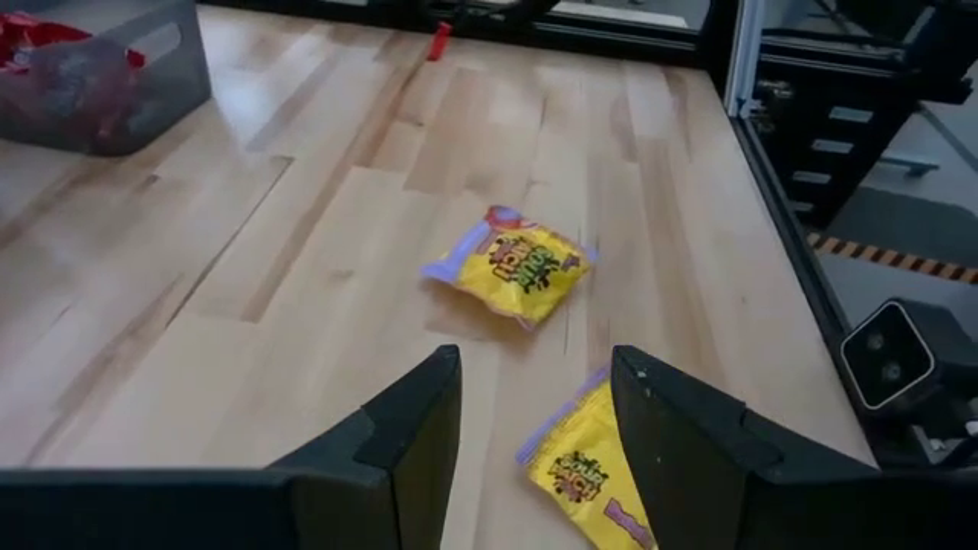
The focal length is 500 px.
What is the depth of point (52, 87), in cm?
31.6
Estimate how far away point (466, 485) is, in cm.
21.3
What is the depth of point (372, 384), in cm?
24.3
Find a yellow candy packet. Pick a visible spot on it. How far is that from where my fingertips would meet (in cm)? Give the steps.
Where the fingertips would meet: at (539, 366), depth ≈ 11.0 cm
Yellow candy packet: at (514, 265), depth ≈ 28.1 cm
Ahead = object depth - fingertip depth = 28.1 - 11.0 = 17.1 cm
Right of the fingertips ≈ 0.2 cm
Down from the fingertips ≈ -2.7 cm
Distance = √(ahead² + right² + down²) = √(17.1² + 0.2² + (-2.7)²) = 17.3 cm
